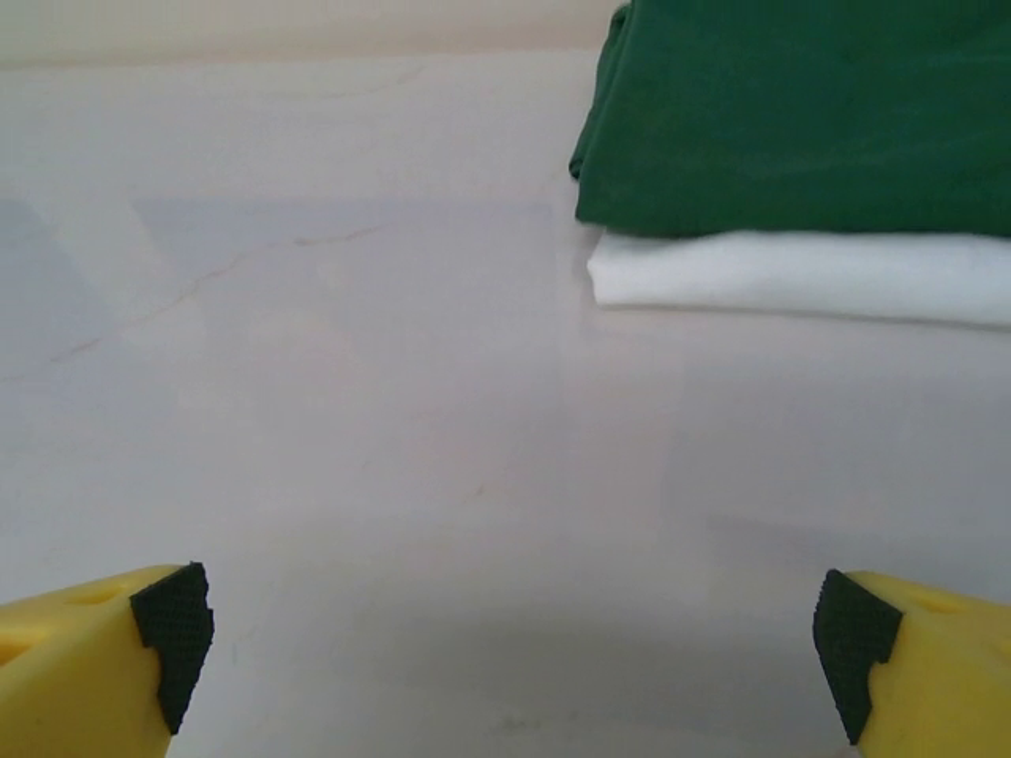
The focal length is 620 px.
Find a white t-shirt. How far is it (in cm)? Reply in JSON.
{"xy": [806, 272], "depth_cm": 21.1}
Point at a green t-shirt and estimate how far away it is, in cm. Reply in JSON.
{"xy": [806, 127], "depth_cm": 24.3}
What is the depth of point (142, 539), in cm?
17.8
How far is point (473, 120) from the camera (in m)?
0.35
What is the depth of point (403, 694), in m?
0.14
